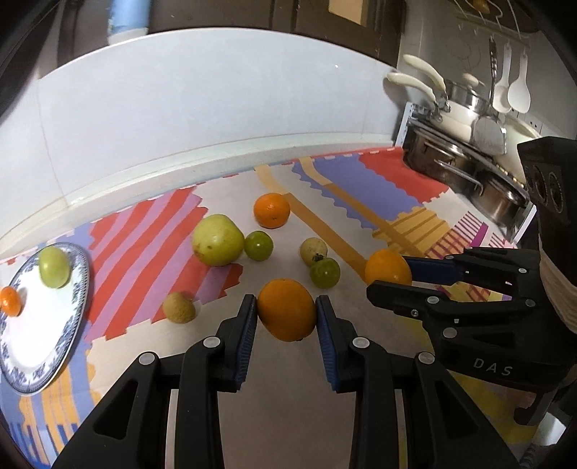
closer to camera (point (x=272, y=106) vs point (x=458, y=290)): point (x=458, y=290)
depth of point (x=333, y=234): 26.4 cm
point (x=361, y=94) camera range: 36.7 cm
